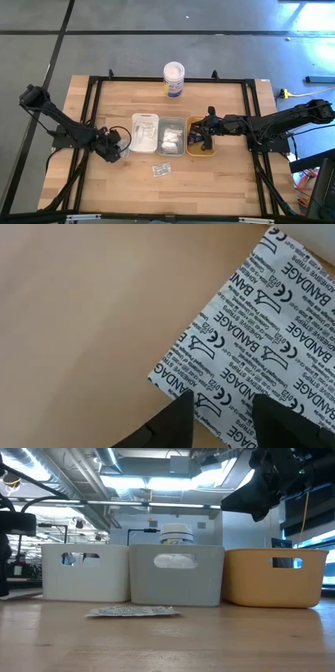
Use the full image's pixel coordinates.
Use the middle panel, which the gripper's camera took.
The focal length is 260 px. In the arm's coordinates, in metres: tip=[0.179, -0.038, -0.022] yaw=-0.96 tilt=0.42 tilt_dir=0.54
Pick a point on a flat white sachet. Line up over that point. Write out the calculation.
Flat white sachet: pixel (301, 349)
Spot straight below the gripper: (223, 404)
Gap right in the image ≈ 0.031 m
Gap up in the image ≈ 0.022 m
Image right, in the arm's axes = (cos(yaw), sin(yaw)) = (cos(-0.96), sin(-0.96)) = (0.574, -0.819)
Image up, in the arm's axes = (-sin(yaw), cos(yaw)) = (0.819, 0.574)
Move = gap right * image right + gap up * image up = 0.031 * (0.574, -0.819) + 0.022 * (0.819, 0.574) = (0.036, -0.013) m
Goal = tip + move = (0.179, -0.038) + (0.036, -0.013) = (0.215, -0.051) m
Distance to move = sqrt(0.036^2 + (-0.013)^2) = 0.038 m
Already lined up (within 0.02 m)? 0.038 >= 0.02, so no
